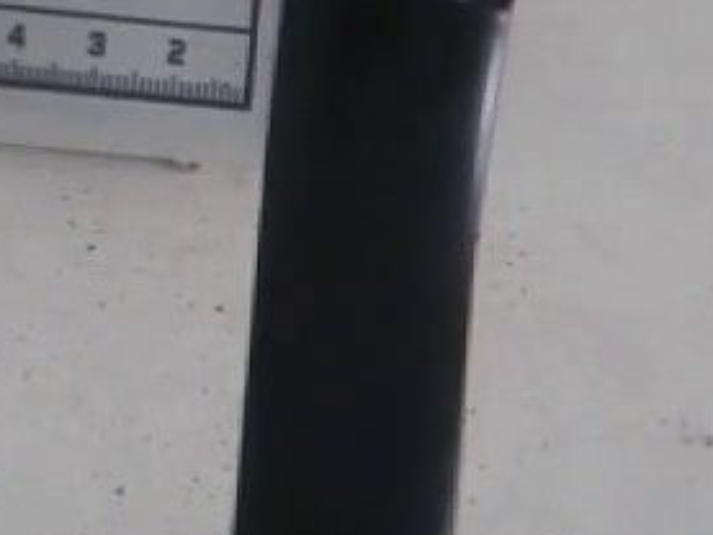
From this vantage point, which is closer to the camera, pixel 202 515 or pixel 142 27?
pixel 142 27

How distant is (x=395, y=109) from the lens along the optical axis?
90 millimetres

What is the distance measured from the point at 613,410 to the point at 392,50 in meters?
0.125

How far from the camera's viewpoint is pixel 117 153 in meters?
0.188

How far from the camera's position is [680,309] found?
0.670 ft

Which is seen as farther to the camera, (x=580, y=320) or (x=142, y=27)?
(x=580, y=320)

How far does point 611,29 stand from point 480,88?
121 millimetres

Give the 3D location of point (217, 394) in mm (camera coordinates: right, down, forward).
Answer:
(-22, 20, 199)

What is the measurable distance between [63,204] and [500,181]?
7.0 centimetres

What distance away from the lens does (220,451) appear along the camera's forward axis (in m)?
0.199

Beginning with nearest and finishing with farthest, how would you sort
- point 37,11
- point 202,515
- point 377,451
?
point 377,451 < point 37,11 < point 202,515

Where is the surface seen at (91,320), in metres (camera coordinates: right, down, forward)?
(-0.042, 0.008, 0.199)

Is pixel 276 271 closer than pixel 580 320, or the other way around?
pixel 276 271

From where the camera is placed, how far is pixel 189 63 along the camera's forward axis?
0.164m

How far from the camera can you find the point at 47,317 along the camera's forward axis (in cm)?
19.9

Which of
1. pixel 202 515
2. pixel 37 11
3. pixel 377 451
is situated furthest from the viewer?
pixel 202 515

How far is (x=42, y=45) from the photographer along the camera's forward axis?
0.537ft

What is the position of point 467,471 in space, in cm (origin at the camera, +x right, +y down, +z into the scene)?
(1.8, 3.3, 20.1)

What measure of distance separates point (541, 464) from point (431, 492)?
113 millimetres

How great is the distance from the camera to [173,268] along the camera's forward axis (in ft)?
0.658

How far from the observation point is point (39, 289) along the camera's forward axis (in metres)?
0.199

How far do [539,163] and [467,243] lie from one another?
0.115 meters
